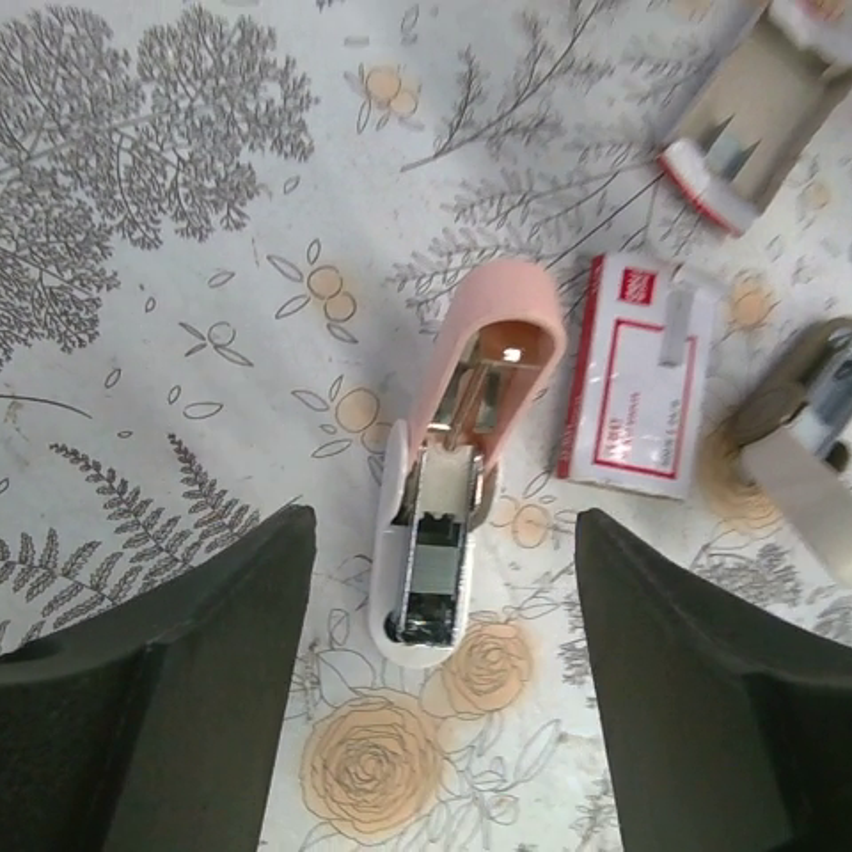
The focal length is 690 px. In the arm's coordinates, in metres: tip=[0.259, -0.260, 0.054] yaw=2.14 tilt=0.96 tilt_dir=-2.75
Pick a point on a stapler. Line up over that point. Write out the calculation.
Stapler: pixel (499, 347)
Where the gripper would land: (415, 515)
Error right in the image: about 0.007 m
Error up in the image: about 0.035 m
Image right, in the arm's axes = (cos(yaw), sin(yaw)) = (cos(2.14), sin(2.14)) = (-0.539, 0.842)
Image up, in the arm's axes = (-sin(yaw), cos(yaw)) = (-0.842, -0.539)
Move = error right * image right + error up * image up = 0.007 * (-0.539, 0.842) + 0.035 * (-0.842, -0.539) = (-0.033, -0.013) m
Target = tip + move = (0.259, -0.260) + (-0.033, -0.013) = (0.226, -0.273) m
Distance to move = sqrt((-0.033)^2 + (-0.013)^2) = 0.035 m
Lined up before moving (within 0.02 m)? 0.035 >= 0.02, so no
